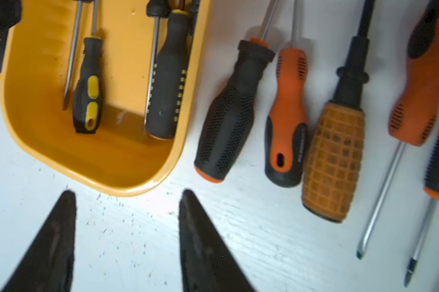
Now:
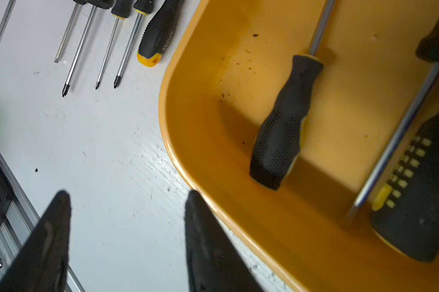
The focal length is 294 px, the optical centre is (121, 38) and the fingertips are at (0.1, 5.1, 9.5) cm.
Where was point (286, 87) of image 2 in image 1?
[83, 62]
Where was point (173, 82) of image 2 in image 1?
[9, 87]
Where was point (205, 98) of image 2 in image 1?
[49, 91]
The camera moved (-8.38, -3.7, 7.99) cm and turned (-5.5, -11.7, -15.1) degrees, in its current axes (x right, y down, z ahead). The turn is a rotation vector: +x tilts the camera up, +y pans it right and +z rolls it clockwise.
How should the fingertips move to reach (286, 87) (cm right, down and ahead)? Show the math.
Same point in image 1: (83, 62)
Lens distortion: small
With the camera's turn undone = (83, 62) rotated by (5.5, 11.7, 15.1) degrees = (141, 31)
Parallax in x = 141 - 286 = -145 px
Pixels from centre = 141 - 121 = 20 px
Depth = (focal length * move right - pixels from centre * move ahead) / parallax = (294 * (-8.38) - 20 * 7.99) / (-145) = (-2463.72 - 159.8) / (-145) = -2623.52 / (-145) = 18.1 cm
Right of the camera = (x - centre x) * depth / focal length = (286 - 121) * 18.1 / 294 = 10.2 cm
Down from the camera = (y - centre y) * depth / focal length = (87 - 38) * 18.1 / 294 = 3.0 cm
Offset = (right, down, depth) - fingertips = (10.2, 3.0, 18.1) - (0.1, 5.1, 9.5) = (10.1, -2.1, 8.6) cm
Is that point where the fingertips would close? no
